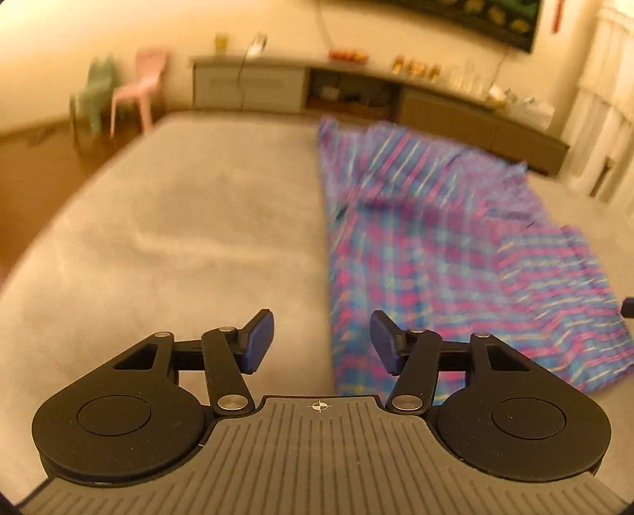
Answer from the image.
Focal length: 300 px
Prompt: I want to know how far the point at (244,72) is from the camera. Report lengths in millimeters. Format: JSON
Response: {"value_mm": 1313}

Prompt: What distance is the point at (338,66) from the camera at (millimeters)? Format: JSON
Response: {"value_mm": 1367}

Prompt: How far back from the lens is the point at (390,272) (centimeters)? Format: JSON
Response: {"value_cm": 22.4}

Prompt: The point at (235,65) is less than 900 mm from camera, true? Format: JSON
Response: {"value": false}

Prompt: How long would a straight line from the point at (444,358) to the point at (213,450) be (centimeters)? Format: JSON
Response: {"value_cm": 7.6}

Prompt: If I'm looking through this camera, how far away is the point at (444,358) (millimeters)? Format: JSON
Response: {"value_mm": 89}

